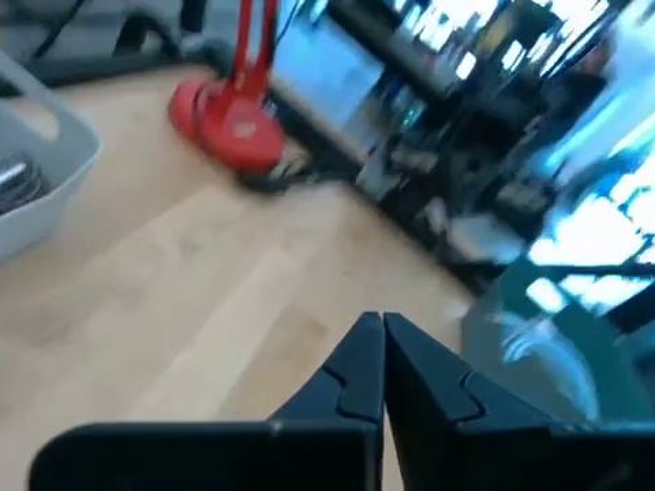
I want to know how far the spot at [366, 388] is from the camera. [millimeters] 67
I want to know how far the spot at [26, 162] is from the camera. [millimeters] 309
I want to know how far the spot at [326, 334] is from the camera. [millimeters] 432
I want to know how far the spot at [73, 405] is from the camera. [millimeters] 261
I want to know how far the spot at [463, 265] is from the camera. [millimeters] 692
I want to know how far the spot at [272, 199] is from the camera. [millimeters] 528
